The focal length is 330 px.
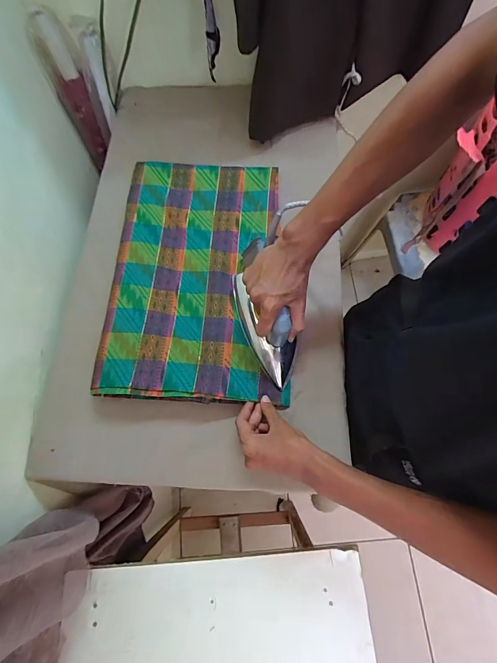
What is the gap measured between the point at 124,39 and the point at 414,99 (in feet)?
1.882

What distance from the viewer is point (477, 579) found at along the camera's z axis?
30.7 cm

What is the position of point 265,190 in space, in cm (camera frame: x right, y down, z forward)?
(3.1, -26.1, 61.0)

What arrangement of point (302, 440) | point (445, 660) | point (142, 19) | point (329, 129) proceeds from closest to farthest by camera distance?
point (302, 440)
point (142, 19)
point (329, 129)
point (445, 660)

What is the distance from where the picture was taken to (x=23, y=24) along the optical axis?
557mm

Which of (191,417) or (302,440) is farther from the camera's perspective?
(191,417)

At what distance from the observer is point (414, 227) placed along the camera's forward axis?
3.537 feet

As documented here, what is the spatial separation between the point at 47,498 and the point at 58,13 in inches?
32.37

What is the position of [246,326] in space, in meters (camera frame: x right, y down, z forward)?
(-0.003, -0.009, 0.550)

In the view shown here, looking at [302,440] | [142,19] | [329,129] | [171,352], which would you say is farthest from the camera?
[329,129]

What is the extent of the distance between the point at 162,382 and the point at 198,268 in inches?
8.06

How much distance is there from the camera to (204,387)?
1.573ft

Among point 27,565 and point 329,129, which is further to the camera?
point 329,129

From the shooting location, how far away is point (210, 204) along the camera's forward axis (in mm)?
610

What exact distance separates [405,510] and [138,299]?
453 millimetres

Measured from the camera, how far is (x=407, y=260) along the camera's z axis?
104.1 centimetres

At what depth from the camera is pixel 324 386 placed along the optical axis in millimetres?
519

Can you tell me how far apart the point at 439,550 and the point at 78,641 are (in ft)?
1.858

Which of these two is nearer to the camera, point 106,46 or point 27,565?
point 27,565

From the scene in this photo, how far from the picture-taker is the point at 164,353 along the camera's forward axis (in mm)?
501

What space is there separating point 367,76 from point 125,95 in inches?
19.68

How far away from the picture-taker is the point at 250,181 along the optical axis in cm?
61.5

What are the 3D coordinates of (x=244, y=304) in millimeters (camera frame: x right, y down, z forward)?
(-7, -46, 558)
